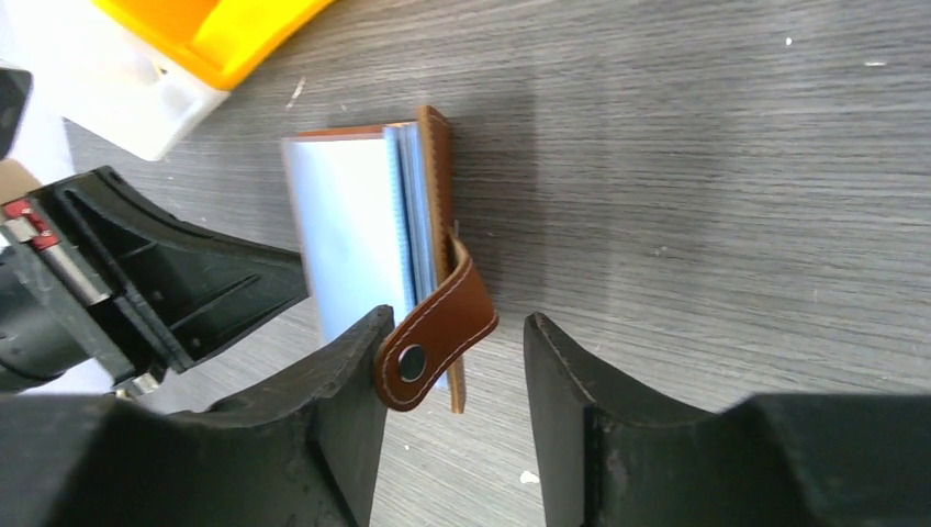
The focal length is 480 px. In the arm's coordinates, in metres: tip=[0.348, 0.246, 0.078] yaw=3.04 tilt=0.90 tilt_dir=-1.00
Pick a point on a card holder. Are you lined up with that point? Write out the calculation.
Card holder: at (447, 318)
Going straight down, the gripper lands at: (552, 280)
Offset right in the picture: about 0.006 m, after correcting for the viewing angle (in raw pixels, the point is left of the landing spot)
Offset up in the picture: about 0.005 m, after correcting for the viewing angle (in raw pixels, the point is below the landing spot)
Picture right, in the arm's axes = (cos(yaw), sin(yaw)) = (cos(3.04), sin(3.04)) = (-0.995, 0.101)
Picture up, in the arm's axes = (-sin(yaw), cos(yaw)) = (-0.101, -0.995)
Move = offset right * picture right + offset up * picture up = 0.006 * (-0.995, 0.101) + 0.005 * (-0.101, -0.995) = (-0.006, -0.004) m
Target = tip + move = (0.348, 0.246) + (-0.006, -0.004) = (0.342, 0.242) m
Distance to move = sqrt((-0.006)^2 + (-0.004)^2) = 0.007 m
Lined up (within 0.02 m)? 0.007 < 0.02, so yes
